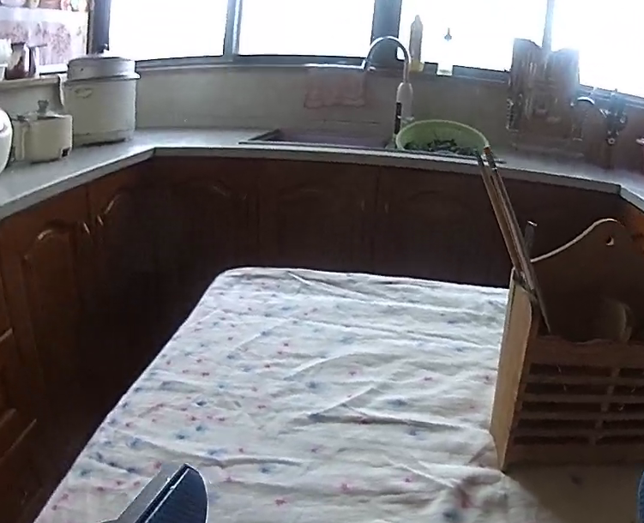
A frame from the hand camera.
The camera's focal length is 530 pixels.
less depth (the point at [85, 367] vs the point at [488, 430]) = point at [488, 430]
farther object (the point at [402, 330] | the point at [625, 65]) = point at [625, 65]
shallower of the point at [573, 366] and the point at [375, 268] = point at [573, 366]
d(the point at [488, 430], the point at [573, 366]) (feet) = 0.4
depth at the point at [592, 39] (feet) = 6.1
